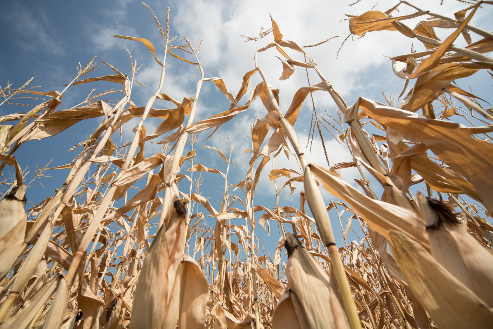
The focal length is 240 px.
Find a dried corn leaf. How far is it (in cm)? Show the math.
Pixel: (374, 208)
Opposite edges: (309, 166), (427, 239)
Size in the image = sqrt((427 - 309)^2 + (239 - 166)^2) = 139 px
Real size: about 25.0 cm
Distance = focal length * real size / size in the image = 240 * 25.0 / 139 = 43.2 cm
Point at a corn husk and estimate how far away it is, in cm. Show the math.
Pixel: (192, 294)
Opposite edges: (189, 256), (192, 327)
Size in the image = sqrt((192 - 189)^2 + (327 - 256)^2) = 71 px
Real size: about 13.4 cm
Distance = focal length * real size / size in the image = 240 * 13.4 / 71 = 45.3 cm
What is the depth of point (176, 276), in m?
0.44
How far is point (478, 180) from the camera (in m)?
0.45
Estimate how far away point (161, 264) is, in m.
0.42
